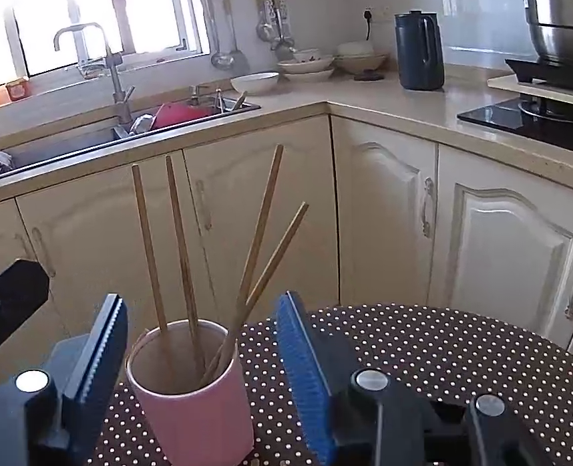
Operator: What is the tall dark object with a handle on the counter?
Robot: It looks like a dark electric kettle or jug.
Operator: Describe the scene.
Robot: A gripper with blue-grey fingers is reaching toward a cup holding several thin sticks on a dark surface with white polka dots. Behind it is a kitchen with cream cabinets and a beige countertop. A sink, bowls, a kettle and a cooktop sit along the counter.
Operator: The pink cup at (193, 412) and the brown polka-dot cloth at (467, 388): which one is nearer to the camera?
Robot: The pink cup.
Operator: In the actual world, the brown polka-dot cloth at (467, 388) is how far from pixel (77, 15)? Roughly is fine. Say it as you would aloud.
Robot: One hundred sixty-five centimetres.
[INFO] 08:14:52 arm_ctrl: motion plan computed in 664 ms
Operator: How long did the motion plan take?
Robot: 664 ms
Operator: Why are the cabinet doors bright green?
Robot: They aren't; they're cream.
